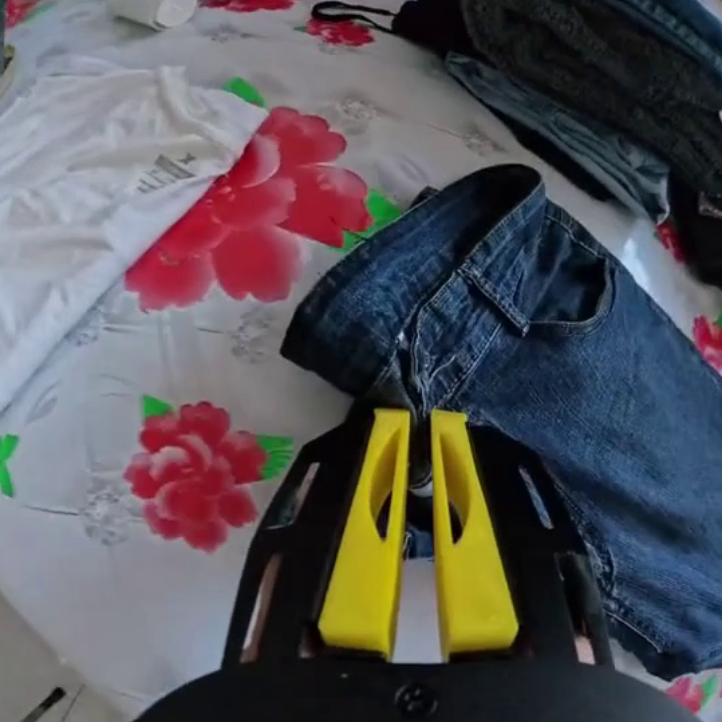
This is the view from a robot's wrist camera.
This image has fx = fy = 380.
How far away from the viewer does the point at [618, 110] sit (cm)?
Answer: About 27.8 cm from the camera.
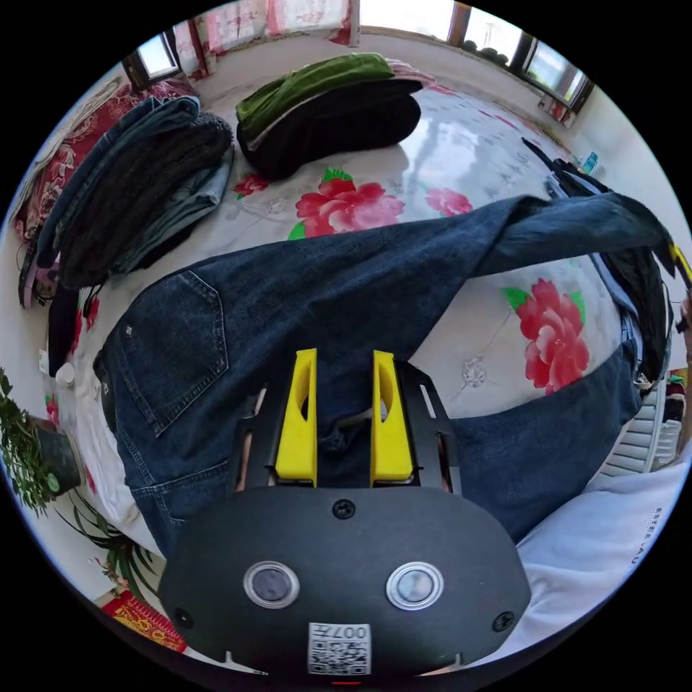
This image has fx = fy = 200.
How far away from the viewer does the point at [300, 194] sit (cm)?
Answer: About 24.8 cm from the camera.
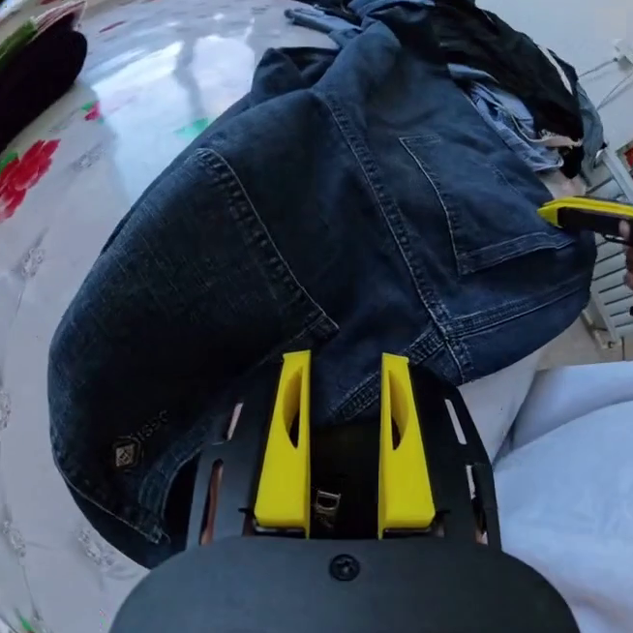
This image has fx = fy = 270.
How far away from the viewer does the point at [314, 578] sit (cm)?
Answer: About 3.7 cm from the camera.
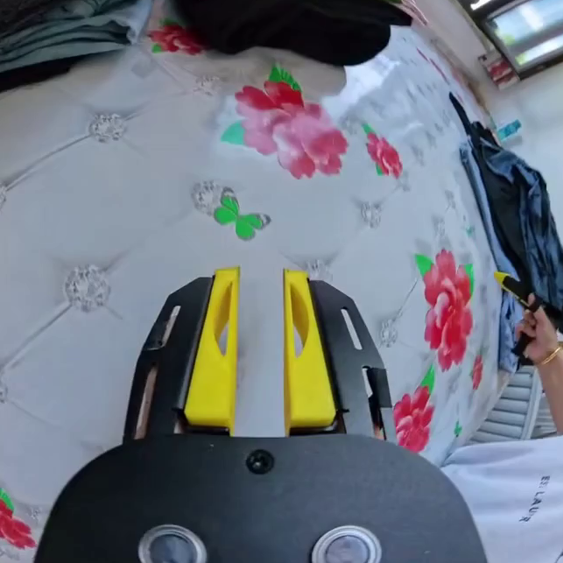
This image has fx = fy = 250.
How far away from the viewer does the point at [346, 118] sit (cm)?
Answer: About 30.1 cm from the camera.
